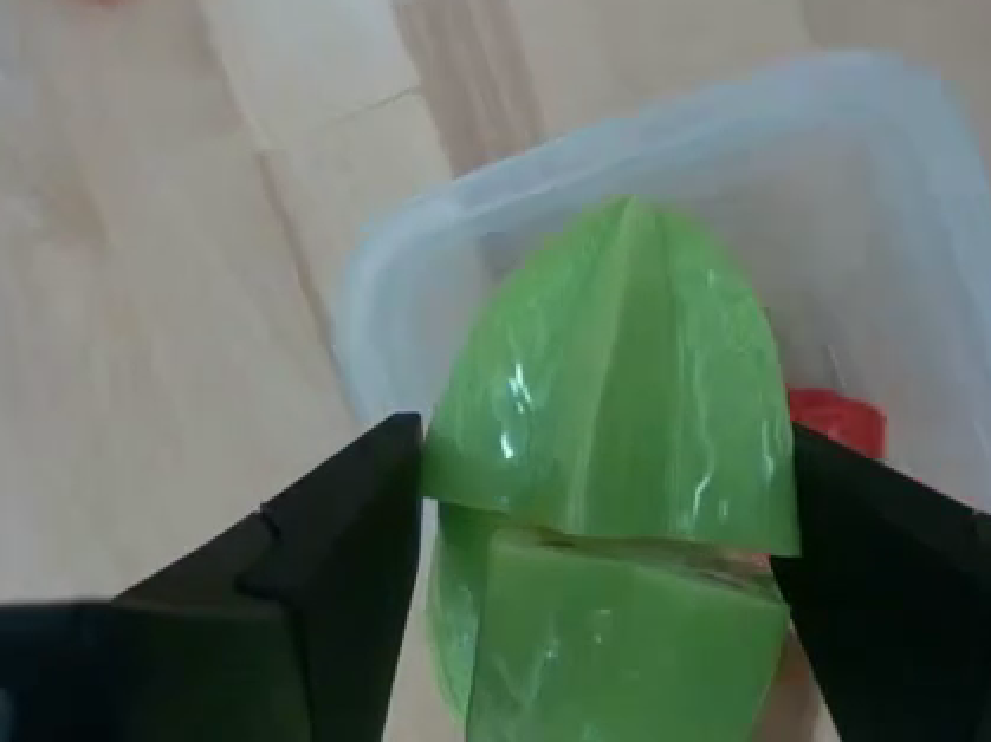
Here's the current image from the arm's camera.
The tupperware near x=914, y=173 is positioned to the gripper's right.
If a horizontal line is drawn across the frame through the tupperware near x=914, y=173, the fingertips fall below it.
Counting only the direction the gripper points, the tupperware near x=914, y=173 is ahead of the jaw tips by 0.092 m.
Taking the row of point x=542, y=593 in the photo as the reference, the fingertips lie above it.
